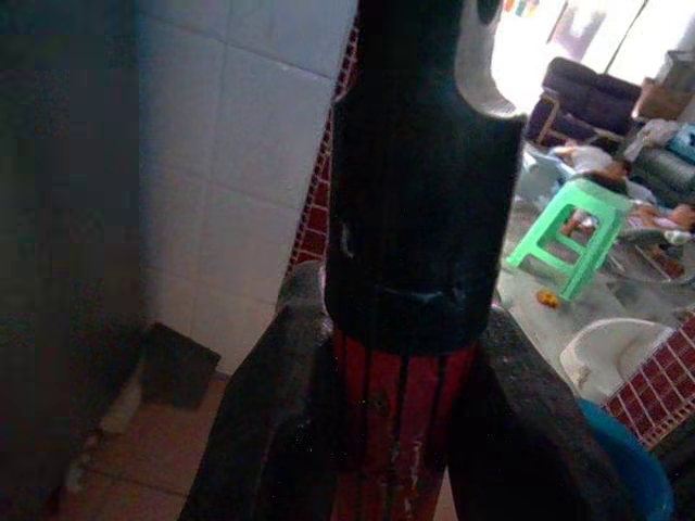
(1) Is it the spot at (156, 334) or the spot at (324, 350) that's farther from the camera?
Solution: the spot at (156, 334)
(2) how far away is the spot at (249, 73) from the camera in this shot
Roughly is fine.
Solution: 0.60 m
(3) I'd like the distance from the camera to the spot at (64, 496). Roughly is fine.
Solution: 0.71 m
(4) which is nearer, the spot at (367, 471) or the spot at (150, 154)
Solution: the spot at (367, 471)
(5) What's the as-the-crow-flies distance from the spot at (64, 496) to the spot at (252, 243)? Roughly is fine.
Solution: 0.50 m
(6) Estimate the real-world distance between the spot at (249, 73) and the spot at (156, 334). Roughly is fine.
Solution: 0.59 m
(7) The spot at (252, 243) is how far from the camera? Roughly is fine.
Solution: 0.77 m
